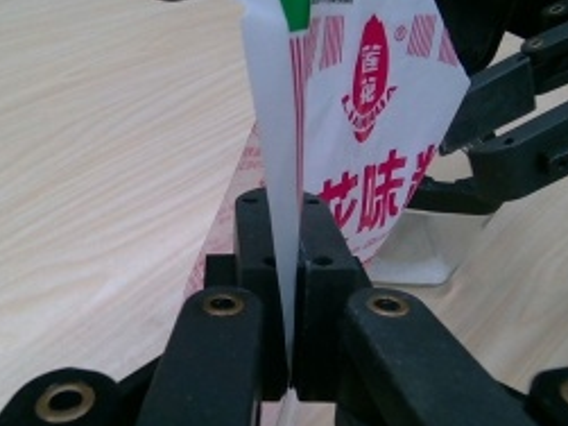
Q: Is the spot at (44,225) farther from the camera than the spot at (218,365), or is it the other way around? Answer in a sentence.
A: When the spot at (44,225) and the spot at (218,365) are compared by camera distance, the farther is the spot at (44,225).
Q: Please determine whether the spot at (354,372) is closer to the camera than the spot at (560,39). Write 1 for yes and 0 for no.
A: 1
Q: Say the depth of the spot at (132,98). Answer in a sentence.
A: The range from the camera to the spot at (132,98) is 15.3 inches.
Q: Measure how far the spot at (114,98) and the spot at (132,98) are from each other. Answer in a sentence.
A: The spot at (114,98) and the spot at (132,98) sit about 0.6 inches from each other.
